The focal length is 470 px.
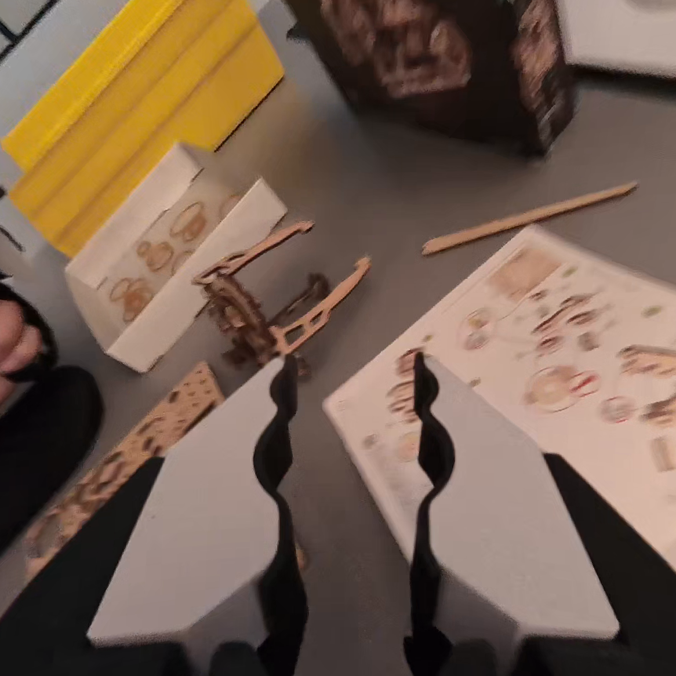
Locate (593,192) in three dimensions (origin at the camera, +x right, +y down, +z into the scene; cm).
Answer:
(12.8, -6.9, 23.7)

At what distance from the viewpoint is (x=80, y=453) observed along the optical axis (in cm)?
35.0

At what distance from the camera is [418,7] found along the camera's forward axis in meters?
0.249

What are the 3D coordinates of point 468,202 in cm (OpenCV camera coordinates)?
(7.7, -7.5, 28.0)

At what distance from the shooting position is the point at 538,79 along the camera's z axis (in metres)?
0.233

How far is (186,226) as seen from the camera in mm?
462

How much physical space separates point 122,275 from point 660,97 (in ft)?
1.467

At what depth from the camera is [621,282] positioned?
0.194 metres

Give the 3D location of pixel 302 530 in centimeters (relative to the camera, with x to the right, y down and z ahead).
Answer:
(-1.7, 9.6, 21.9)

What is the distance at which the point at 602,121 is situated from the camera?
0.848 ft

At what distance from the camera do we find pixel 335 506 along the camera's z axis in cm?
21.6

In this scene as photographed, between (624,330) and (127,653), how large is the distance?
18.8 centimetres

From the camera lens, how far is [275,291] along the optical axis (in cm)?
33.6

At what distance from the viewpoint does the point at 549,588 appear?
6.2 centimetres
